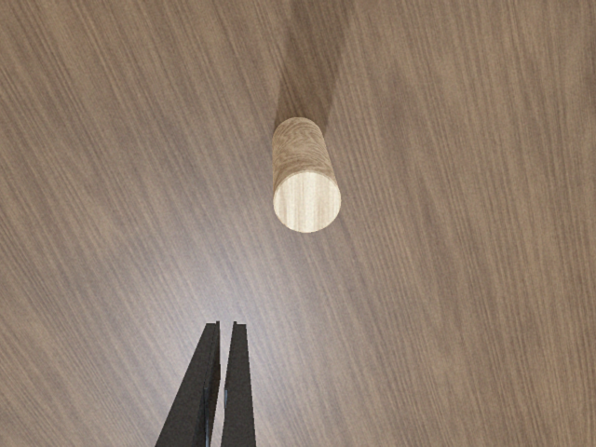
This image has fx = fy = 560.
You're trying to reach the cylinder. Move left or right?
(A) left (B) right
=> B
how to center the jaws on the surface at (369, 128)? left or right, up or down, how much
(A) 0.052 meters to the left / 0.016 meters up (B) 0.052 meters to the right / 0.016 meters up
=> B
The gripper must shift which way to line up with the surface at (571, 199), left or right?
(A) left (B) right
=> B
